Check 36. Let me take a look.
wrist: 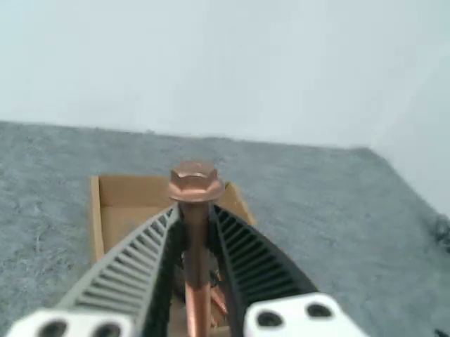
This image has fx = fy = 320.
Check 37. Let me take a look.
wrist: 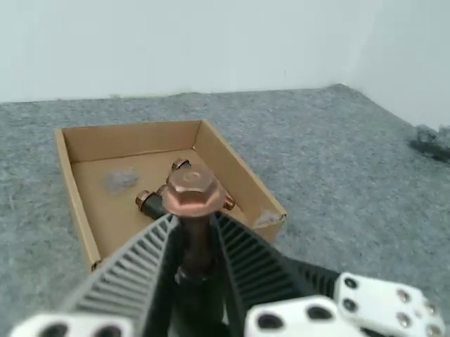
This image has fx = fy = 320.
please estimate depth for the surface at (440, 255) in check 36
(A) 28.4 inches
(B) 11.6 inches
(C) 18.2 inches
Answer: (C) 18.2 inches
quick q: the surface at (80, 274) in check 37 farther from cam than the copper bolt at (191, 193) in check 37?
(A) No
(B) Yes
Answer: (B) Yes
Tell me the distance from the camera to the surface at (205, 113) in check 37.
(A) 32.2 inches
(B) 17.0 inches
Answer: (B) 17.0 inches
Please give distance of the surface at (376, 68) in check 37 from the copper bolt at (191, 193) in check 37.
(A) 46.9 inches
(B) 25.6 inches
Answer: (B) 25.6 inches
